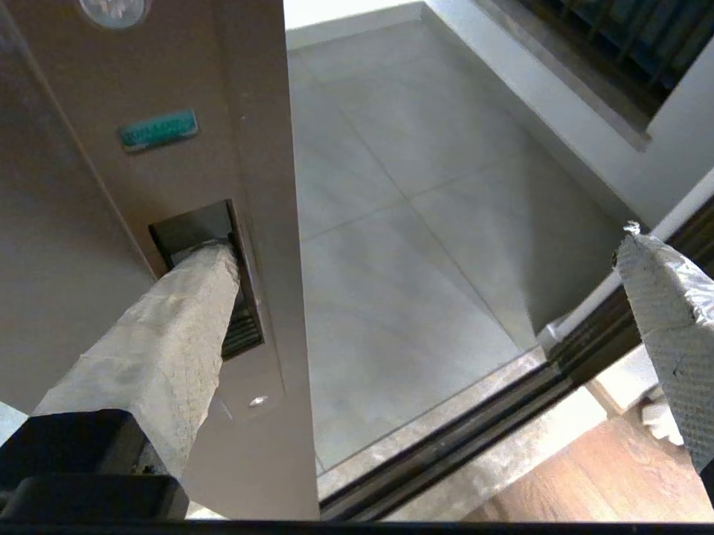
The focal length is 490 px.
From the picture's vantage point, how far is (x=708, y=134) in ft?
4.022

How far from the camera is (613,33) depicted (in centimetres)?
144.0

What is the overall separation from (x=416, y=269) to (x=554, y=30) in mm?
905

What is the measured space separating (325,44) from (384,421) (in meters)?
1.393

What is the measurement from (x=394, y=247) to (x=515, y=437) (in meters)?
0.622

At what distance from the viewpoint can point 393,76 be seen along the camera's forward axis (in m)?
1.792

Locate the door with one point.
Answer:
[82, 171]

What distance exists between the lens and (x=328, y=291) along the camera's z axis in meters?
1.370

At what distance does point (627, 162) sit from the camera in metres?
1.479

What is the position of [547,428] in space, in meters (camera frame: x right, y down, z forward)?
(0.477, 0.408, 1.197)

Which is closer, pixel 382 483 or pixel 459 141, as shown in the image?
pixel 382 483

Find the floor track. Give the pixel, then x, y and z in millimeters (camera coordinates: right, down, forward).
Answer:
(475, 446), at (284, 435, 1158)

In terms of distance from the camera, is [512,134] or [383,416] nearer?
[383,416]

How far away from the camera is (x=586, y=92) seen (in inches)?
58.42

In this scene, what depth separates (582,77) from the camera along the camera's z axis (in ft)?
4.851

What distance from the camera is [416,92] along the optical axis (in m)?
1.759

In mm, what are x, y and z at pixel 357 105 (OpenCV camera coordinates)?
(-2, -565, 1711)

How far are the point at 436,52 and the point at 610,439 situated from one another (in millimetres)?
1474

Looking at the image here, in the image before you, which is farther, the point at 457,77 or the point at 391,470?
the point at 457,77
